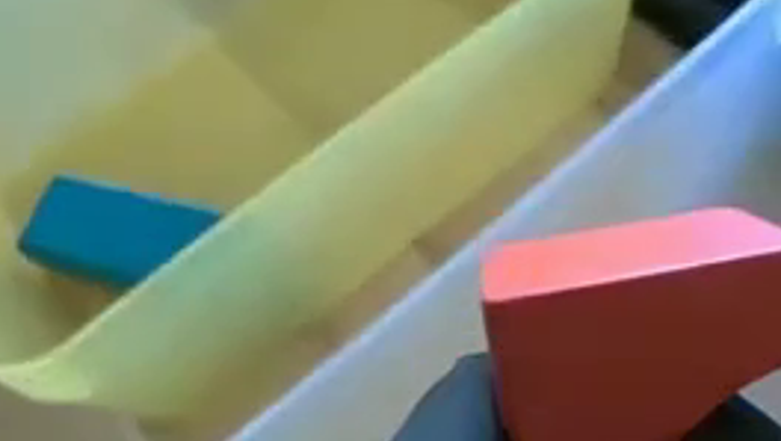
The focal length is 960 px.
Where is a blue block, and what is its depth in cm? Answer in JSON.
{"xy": [105, 232], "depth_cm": 25.8}
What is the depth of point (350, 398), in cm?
18.6
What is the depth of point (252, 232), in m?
0.200
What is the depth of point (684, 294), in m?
0.084
